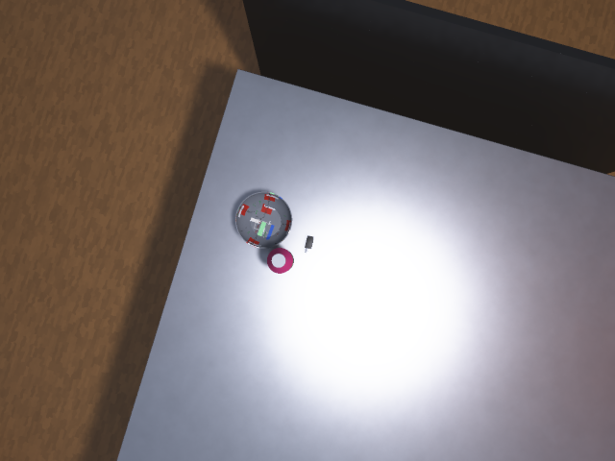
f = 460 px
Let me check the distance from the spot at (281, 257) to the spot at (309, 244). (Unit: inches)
7
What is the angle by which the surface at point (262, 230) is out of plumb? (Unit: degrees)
89
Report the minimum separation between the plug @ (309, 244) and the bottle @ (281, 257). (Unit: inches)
1
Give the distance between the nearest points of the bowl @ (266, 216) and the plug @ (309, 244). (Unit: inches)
2
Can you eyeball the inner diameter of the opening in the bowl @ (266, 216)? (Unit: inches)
5
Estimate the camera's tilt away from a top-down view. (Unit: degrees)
4
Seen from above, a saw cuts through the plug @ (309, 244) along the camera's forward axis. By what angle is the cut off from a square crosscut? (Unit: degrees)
77
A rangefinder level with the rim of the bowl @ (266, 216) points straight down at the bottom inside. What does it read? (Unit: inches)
2
